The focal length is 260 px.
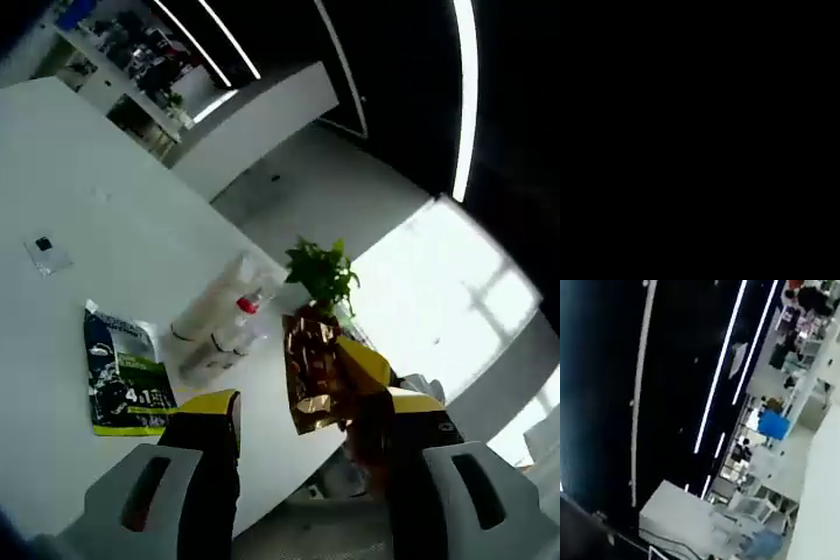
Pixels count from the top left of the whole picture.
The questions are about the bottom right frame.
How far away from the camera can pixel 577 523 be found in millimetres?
580

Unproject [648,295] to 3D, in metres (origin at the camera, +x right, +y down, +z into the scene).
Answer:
(-0.574, -1.390, 2.581)

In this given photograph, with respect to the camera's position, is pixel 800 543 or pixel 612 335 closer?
pixel 800 543

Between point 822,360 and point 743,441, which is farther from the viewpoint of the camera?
point 743,441

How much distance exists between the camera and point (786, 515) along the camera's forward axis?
3367 mm

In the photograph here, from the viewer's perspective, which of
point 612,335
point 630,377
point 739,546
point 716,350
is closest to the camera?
point 612,335

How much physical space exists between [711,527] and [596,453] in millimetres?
2583

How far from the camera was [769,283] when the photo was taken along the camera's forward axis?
5.057 m

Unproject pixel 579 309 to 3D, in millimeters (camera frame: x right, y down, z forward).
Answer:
(-1076, -1007, 1972)

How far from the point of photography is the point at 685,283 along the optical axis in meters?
3.118

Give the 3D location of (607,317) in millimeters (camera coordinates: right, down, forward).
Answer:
(-917, -1033, 2297)

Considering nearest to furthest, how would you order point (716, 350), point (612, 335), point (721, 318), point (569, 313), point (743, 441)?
point (569, 313) → point (612, 335) → point (721, 318) → point (716, 350) → point (743, 441)

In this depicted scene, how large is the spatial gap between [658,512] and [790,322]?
445.3 cm

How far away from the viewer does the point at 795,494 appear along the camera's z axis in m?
2.910

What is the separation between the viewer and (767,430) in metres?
3.011

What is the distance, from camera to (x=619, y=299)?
2306 millimetres

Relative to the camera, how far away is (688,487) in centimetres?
606.7

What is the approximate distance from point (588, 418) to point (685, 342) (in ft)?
6.242

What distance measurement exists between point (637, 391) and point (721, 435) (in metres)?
3.422

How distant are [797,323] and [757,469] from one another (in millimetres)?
2962

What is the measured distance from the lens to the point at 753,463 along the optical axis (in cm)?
324.8

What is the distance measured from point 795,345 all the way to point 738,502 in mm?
3151

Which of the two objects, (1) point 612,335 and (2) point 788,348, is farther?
(2) point 788,348
